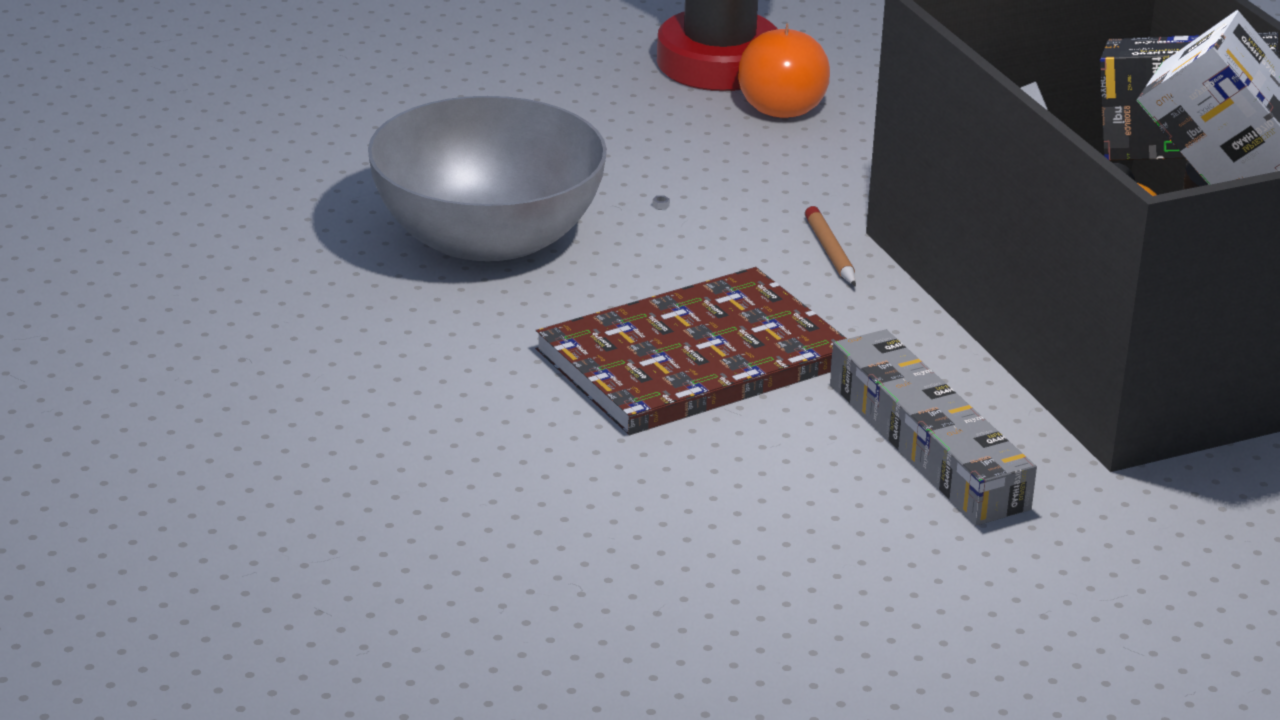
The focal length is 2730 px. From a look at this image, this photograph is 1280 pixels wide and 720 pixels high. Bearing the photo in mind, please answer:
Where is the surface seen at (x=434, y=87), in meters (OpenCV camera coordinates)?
(-0.186, -0.247, 2.477)

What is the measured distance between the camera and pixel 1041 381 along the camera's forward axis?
204.2 cm

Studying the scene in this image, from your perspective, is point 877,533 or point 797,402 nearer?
point 877,533

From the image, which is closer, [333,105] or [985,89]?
[985,89]

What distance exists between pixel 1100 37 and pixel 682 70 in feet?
1.351

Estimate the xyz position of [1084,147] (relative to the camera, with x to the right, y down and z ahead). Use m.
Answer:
(0.314, -0.150, 1.928)

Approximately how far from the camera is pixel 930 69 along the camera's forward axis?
210.9 centimetres

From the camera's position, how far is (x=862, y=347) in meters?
2.038

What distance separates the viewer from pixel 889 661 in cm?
177.9

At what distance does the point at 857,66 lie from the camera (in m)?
2.539

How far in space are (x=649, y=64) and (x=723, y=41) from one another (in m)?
0.084

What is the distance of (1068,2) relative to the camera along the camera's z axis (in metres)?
2.221

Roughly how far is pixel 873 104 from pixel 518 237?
46.4cm

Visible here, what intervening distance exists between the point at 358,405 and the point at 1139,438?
22.49 inches

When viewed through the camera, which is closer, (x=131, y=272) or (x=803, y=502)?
(x=803, y=502)

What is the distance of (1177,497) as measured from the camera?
6.395 feet

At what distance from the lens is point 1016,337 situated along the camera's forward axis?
2.064 meters
